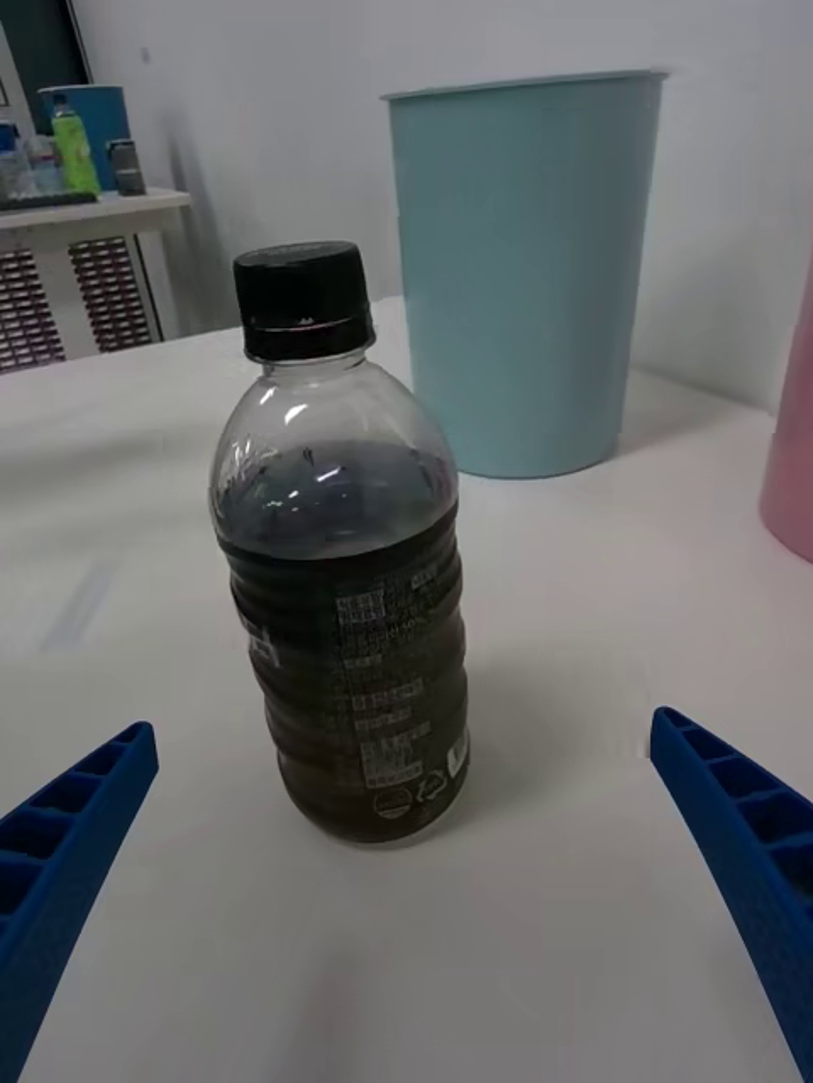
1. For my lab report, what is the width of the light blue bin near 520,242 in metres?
0.142
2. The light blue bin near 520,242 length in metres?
0.220
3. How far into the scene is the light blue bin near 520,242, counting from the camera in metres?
0.360
